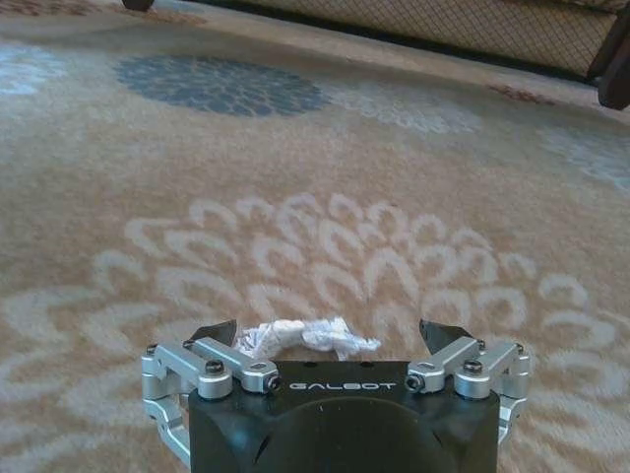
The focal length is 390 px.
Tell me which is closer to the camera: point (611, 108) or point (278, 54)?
point (278, 54)

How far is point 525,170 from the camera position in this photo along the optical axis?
56.6cm

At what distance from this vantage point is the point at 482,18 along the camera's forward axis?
4.985 feet

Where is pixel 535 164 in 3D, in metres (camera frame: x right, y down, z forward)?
(0.356, -0.119, 0.604)

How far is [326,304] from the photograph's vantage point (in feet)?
0.88

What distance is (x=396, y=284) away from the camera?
0.30 metres

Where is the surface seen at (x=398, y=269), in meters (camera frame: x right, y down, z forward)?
(0.072, 0.024, 0.315)

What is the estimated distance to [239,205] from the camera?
0.35m

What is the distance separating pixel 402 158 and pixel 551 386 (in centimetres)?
35.0

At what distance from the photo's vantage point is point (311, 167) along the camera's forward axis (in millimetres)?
451

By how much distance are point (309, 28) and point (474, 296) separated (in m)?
1.56

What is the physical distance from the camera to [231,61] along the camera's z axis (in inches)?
32.99

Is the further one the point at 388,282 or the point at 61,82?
the point at 61,82

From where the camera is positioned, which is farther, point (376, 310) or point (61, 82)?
point (61, 82)

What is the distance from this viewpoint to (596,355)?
0.885ft

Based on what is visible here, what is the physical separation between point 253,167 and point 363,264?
0.18 meters

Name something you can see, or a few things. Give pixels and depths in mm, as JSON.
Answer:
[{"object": "crumpled white paper", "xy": [307, 336], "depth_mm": 222}]

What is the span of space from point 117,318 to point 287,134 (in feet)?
1.20
